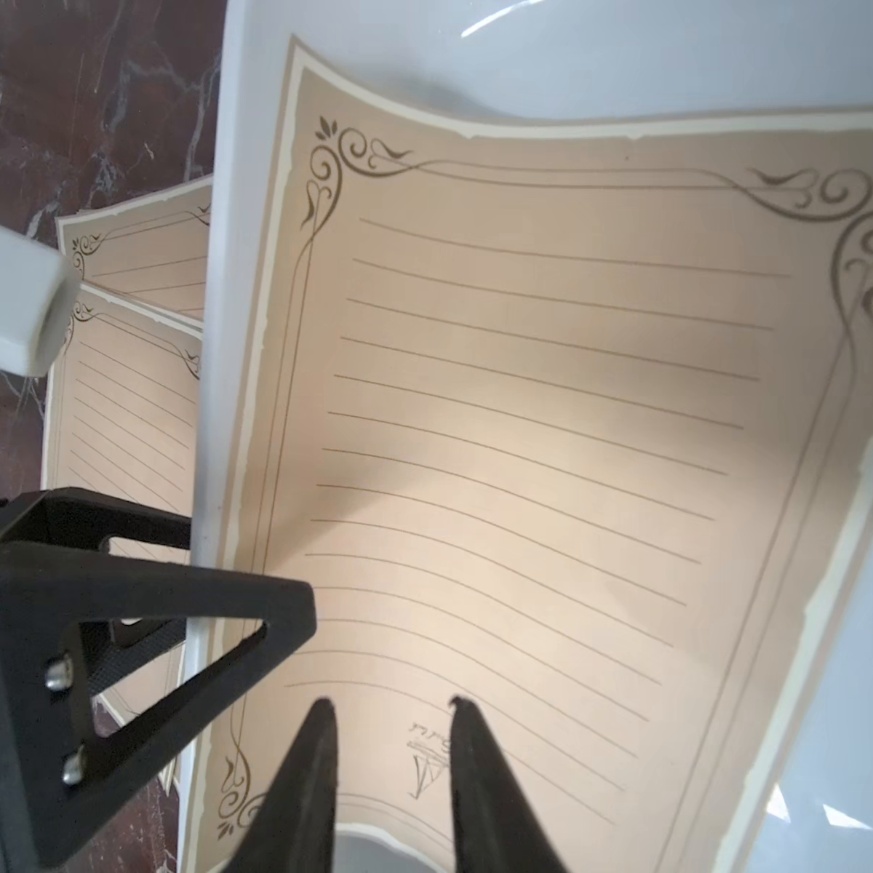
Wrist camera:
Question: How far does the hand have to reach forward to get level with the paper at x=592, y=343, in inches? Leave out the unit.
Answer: 3.2

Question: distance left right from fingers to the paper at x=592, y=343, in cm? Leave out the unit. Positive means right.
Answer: +5.9

